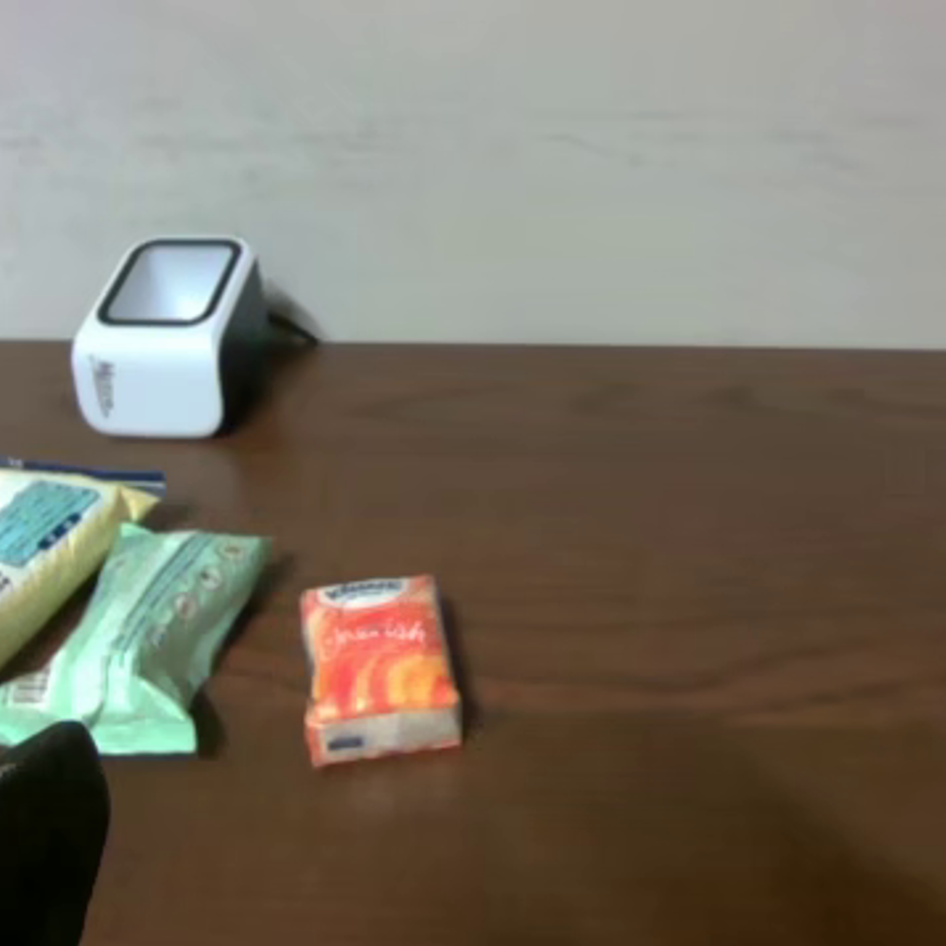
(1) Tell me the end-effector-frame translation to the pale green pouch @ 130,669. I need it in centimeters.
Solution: Left by 13.3cm, down by 11.2cm and forward by 16.5cm.
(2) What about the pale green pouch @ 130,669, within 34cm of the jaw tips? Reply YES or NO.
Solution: YES.
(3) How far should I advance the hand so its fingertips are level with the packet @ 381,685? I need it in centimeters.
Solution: Approx. 16.3cm.
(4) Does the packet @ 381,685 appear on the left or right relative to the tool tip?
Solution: Left.
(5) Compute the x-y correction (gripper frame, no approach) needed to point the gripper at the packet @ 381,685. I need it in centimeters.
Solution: Left by 4.7cm and down by 11.6cm.
